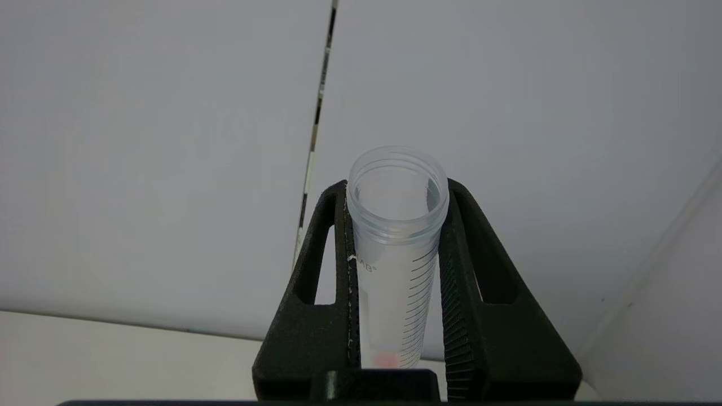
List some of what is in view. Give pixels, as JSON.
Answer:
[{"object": "clear plastic graduated test tube", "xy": [394, 270]}]

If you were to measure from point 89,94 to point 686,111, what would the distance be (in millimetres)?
530

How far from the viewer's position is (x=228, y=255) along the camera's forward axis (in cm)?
39.5

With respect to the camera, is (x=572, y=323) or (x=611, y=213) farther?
(x=572, y=323)

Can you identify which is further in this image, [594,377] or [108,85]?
[594,377]

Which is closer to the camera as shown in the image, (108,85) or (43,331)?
(108,85)

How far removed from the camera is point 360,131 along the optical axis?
0.329 m

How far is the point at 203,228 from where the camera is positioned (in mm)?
376

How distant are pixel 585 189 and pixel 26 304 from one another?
63.0cm

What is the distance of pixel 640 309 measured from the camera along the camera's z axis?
1.434ft

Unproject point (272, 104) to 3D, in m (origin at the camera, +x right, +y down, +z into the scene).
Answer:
(-0.078, -0.088, 0.313)

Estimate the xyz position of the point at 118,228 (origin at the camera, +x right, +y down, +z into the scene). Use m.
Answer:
(-0.250, 0.021, 0.372)

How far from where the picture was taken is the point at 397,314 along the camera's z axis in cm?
17.9

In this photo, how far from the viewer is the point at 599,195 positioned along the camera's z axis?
379mm

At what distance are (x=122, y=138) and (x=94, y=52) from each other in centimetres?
7.2

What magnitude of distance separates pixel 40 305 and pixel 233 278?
0.230 meters

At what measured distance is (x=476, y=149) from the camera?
344mm

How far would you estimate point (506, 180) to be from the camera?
14.27 inches
